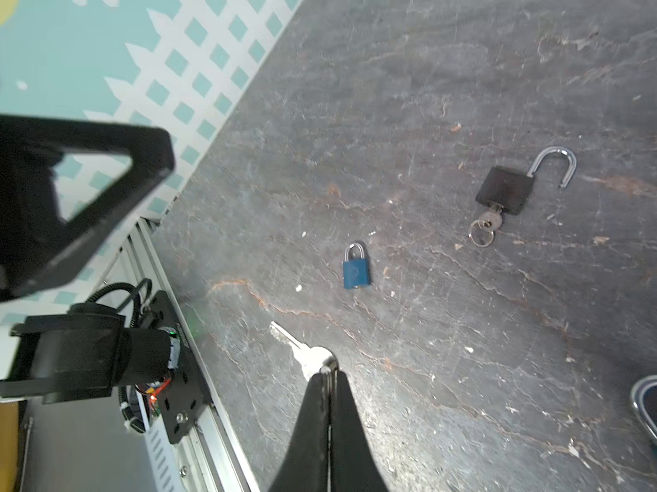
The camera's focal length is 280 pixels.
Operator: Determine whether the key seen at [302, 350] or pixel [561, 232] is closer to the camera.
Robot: pixel [561, 232]
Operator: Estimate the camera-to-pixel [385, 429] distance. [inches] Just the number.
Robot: 8.9
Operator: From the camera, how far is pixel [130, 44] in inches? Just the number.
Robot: 16.9
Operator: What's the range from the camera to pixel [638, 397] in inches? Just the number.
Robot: 6.3
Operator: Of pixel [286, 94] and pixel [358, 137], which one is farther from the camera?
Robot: pixel [286, 94]
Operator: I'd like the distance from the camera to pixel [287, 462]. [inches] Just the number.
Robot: 2.5
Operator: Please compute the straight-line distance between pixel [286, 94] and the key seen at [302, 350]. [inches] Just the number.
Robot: 13.9
